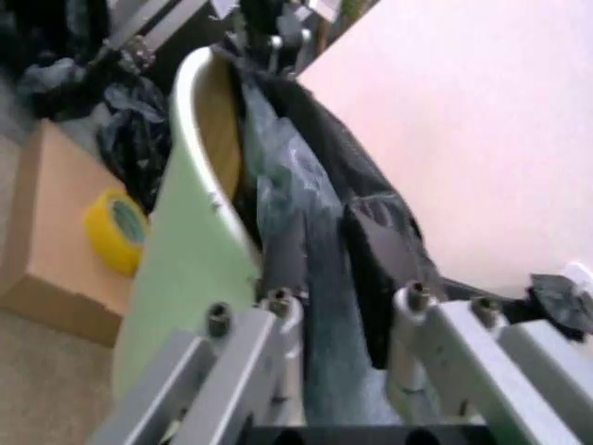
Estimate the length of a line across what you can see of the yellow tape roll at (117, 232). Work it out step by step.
Actual size ≈ 12.1 cm
Edge pixels: (97, 253), (140, 210)
Size in the image = √((140 − 97)² + (253 − 210)²) = 61 px
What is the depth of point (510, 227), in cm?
44.0
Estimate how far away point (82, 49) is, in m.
0.70
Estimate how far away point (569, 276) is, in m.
0.39
